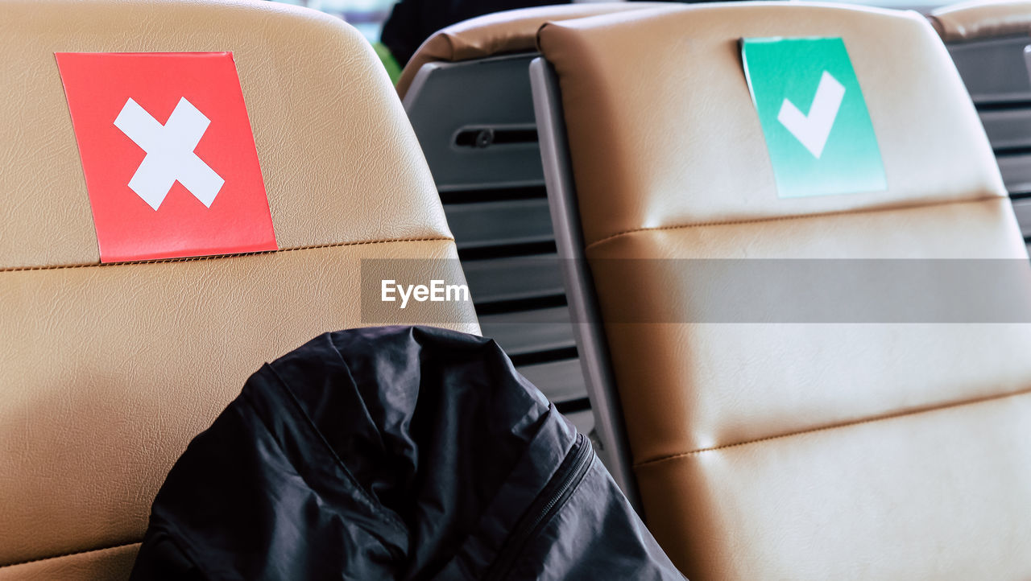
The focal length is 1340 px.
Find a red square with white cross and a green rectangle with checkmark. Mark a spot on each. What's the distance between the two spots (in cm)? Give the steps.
Red square with white cross: at (167, 154), depth ~ 134.3 cm
Green rectangle with checkmark: at (812, 117), depth ~ 161.3 cm
Difference in the image plane ~ 70.7 cm
Depth difference = 161.3 - 134.3 = 27.0 cm
Straight-line distance = sqrt(difference in the image plane**2 + depth difference**2) = sqrt(70.7**2 + 27.0**2) = 75.7 cm
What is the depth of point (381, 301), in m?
1.390
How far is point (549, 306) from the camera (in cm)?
192.1
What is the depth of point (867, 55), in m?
1.678
